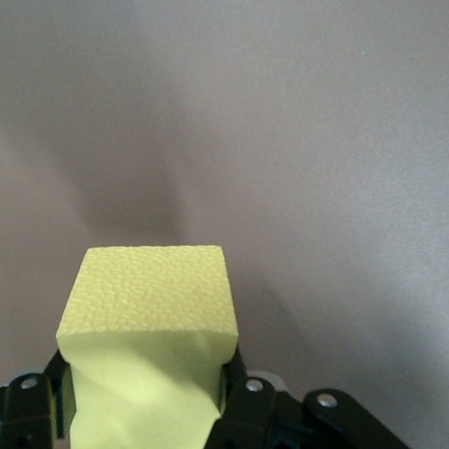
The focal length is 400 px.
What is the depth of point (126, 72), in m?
0.255
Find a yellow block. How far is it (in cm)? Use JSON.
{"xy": [147, 331], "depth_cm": 12.6}
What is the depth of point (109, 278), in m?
0.154
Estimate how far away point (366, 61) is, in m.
0.224
